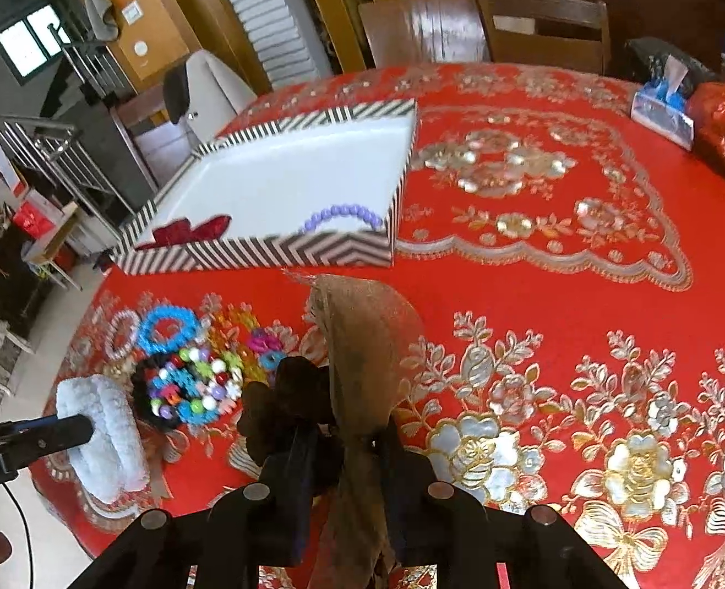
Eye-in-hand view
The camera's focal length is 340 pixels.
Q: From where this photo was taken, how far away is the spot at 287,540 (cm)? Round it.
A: 6
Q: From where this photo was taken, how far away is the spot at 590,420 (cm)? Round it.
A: 15
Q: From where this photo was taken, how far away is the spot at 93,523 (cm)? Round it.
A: 16
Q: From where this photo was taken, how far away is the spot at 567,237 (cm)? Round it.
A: 23
